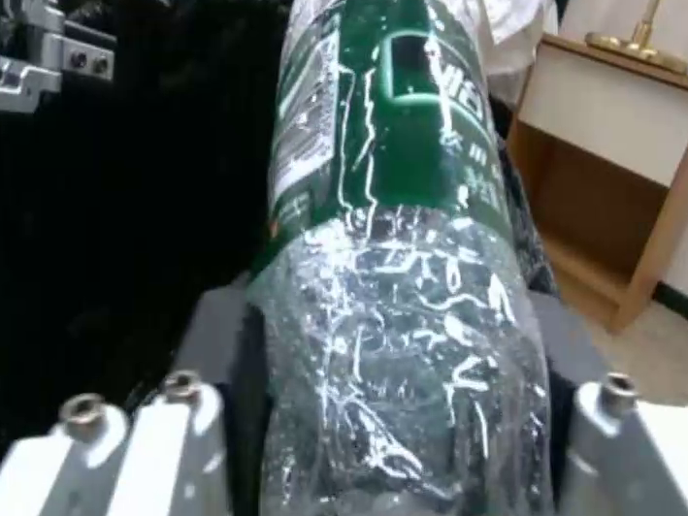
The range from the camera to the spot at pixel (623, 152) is 108.6 cm.
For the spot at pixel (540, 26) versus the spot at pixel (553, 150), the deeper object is the spot at pixel (553, 150).
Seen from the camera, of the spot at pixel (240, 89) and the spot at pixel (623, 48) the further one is the spot at pixel (623, 48).
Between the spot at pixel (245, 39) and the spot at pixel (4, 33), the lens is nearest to the spot at pixel (4, 33).
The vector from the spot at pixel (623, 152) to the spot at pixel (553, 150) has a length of 39.5 cm.
